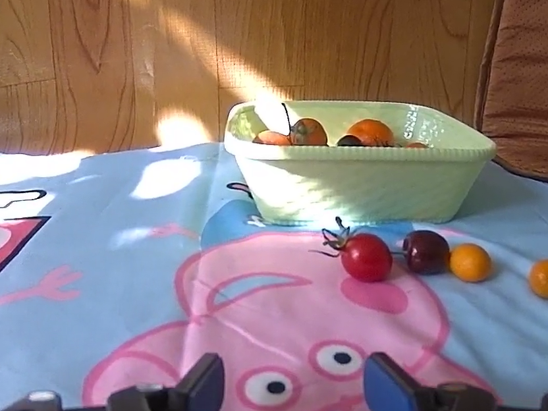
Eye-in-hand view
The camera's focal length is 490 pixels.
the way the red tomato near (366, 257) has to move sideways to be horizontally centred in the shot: left.
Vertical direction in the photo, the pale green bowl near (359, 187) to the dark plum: down.
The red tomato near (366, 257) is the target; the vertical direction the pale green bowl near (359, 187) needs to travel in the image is down.
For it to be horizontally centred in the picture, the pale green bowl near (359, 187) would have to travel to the left.
